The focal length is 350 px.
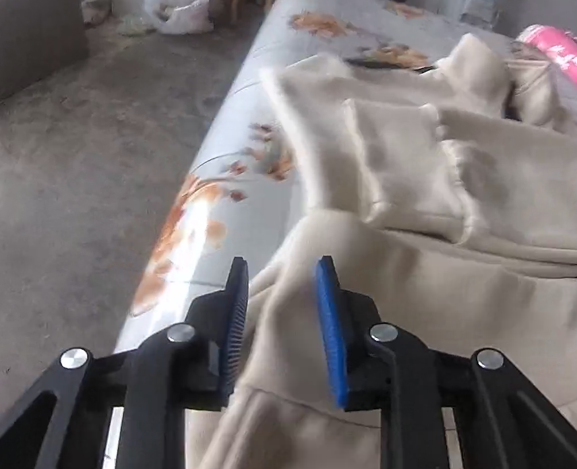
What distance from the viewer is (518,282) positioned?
172mm

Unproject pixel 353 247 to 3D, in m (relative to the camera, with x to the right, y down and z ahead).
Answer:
(0.029, 0.006, 0.158)

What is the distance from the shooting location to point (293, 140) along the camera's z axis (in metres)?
0.22

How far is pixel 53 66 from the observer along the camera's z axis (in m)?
1.01

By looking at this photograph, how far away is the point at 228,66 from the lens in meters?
1.19

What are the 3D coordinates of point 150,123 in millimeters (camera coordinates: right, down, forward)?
(-411, -318, 950)

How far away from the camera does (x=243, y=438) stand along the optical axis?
0.11m

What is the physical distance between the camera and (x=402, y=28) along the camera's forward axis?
0.46 meters

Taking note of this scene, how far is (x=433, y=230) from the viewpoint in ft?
0.64

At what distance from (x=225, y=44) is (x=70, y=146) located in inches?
31.17

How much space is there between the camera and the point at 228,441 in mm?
111

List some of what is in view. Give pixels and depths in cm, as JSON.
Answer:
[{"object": "large beige zip jacket", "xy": [482, 183], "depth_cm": 22.7}, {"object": "bed", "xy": [310, 6], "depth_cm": 43.8}, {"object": "dark cabinet", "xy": [17, 40], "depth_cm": 80.8}]

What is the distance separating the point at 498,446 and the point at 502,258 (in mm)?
176

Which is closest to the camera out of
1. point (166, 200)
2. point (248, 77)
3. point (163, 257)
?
point (163, 257)

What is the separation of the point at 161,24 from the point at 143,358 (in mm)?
1552

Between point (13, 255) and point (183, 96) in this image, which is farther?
point (183, 96)

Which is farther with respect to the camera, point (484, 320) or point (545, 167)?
point (545, 167)
